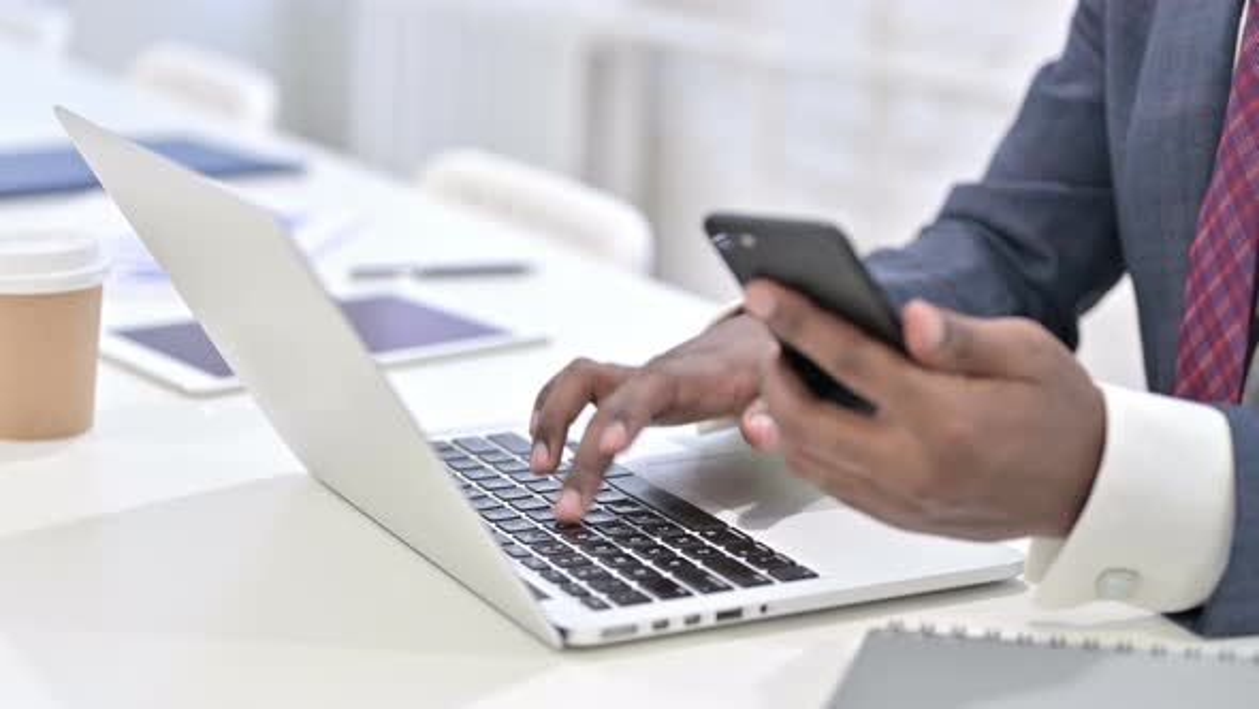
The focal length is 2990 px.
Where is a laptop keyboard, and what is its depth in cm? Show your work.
Location: (609, 532)
Edges: (434, 447), (805, 579)
Span in the image = √((805 - 434)² + (579 - 447)²) = 394 px
Physical span ≈ 15.8 cm
Depth = focal length · physical span / span in the image = 2990 · 15.8 / 394 = 119.9 cm
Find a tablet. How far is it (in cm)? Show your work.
Location: (365, 312)
Edges: (105, 355), (540, 338)
Span in the image = √((540 - 105)² + (355 - 338)²) = 435 px
Physical span ≈ 23.3 cm
Depth = focal length · physical span / span in the image = 2990 · 23.3 / 435 = 160.2 cm
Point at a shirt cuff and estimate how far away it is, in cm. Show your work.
Location: (1149, 511)
Edges: (1100, 599), (1204, 406)
Span in the image = √((1204 - 1100)² + (599 - 406)²) = 219 px
Physical span ≈ 8.2 cm
Depth = focal length · physical span / span in the image = 2990 · 8.2 / 219 = 112.0 cm
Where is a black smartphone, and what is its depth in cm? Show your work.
Location: (811, 278)
Edges: (741, 214), (873, 411)
Span in the image = √((873 - 741)² + (411 - 214)²) = 237 px
Physical span ≈ 8.0 cm
Depth = focal length · physical span / span in the image = 2990 · 8.0 / 237 = 100.9 cm
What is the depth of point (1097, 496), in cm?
109.8
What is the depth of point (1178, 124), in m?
1.430
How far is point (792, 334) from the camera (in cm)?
102.8
